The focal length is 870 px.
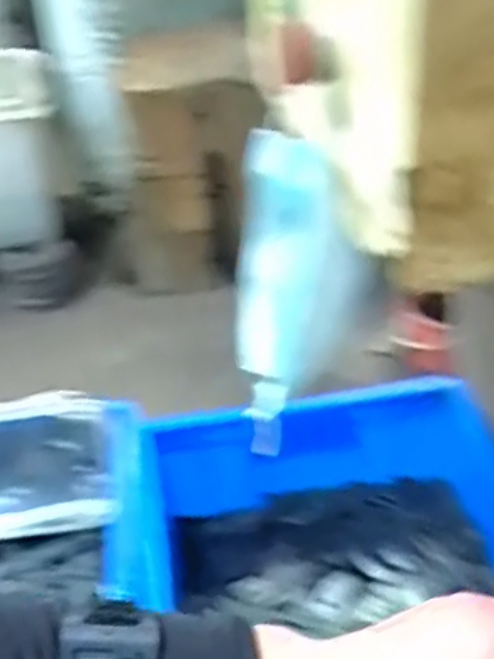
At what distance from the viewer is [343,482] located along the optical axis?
2.687 feet

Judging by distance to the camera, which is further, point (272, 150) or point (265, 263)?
point (265, 263)

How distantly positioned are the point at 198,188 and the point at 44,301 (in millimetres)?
500

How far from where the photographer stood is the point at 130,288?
2.279 m

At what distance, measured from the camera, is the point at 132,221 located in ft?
7.226

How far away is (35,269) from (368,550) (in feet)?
5.489

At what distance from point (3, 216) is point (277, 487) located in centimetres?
151.5

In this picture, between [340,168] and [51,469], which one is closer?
[340,168]

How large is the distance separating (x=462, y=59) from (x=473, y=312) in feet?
1.078

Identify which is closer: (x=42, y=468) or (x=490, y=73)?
(x=490, y=73)

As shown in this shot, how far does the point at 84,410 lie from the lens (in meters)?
0.765

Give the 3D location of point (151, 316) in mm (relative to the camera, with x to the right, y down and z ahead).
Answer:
(-240, -30, 2229)

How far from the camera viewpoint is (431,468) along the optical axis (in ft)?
2.667

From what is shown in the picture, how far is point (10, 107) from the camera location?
6.881 ft

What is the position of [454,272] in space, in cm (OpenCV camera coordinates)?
(10.0, -2.8, 42.4)

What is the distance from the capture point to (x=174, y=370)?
223.7 cm

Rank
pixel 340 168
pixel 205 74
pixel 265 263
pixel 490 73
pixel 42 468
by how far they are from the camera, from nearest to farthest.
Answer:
pixel 490 73 → pixel 340 168 → pixel 265 263 → pixel 42 468 → pixel 205 74

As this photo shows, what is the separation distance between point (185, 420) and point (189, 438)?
0.022 m

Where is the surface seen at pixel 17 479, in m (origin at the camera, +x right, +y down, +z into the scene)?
(-0.197, 0.129, 0.750)

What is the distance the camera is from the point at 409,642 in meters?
0.342

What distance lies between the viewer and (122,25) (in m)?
2.417

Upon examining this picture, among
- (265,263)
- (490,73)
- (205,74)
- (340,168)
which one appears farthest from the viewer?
(205,74)
